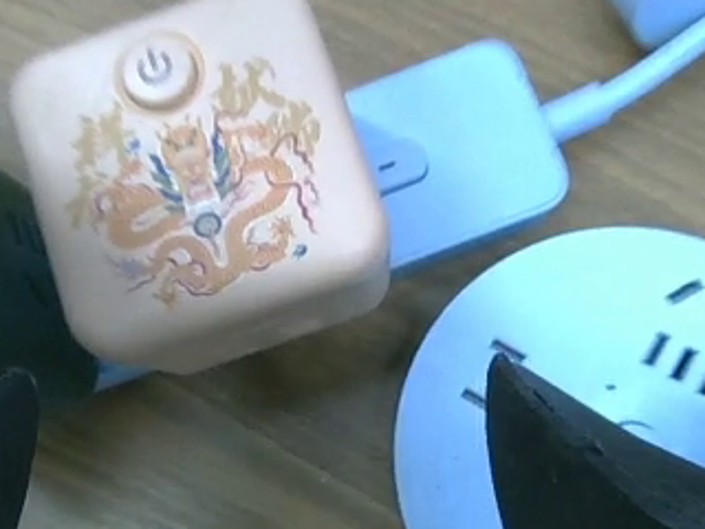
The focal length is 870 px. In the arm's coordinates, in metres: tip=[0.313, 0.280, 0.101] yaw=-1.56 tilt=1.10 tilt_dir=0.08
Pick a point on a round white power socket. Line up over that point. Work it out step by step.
Round white power socket: pixel (659, 327)
Going straight down, the gripper lands at: (308, 415)
Offset right in the picture ≈ 0.079 m
Offset up in the picture ≈ 0.015 m
Picture right, in the arm's axes = (cos(yaw), sin(yaw)) = (cos(-1.56), sin(-1.56)) = (0.011, -1.000)
Picture up, in the arm's axes = (-sin(yaw), cos(yaw)) = (1.000, 0.011)
Move = offset right × picture right + offset up × picture up = 0.079 × (0.011, -1.000) + 0.015 × (1.000, 0.011) = (0.016, -0.079) m
Goal = tip + move = (0.313, 0.280) + (0.016, -0.079) = (0.329, 0.201) m
Length of the move = √(0.016² + (-0.079)²) = 0.081 m
Lined up before moving (within 0.02 m)? 0.081 ≥ 0.02, so no
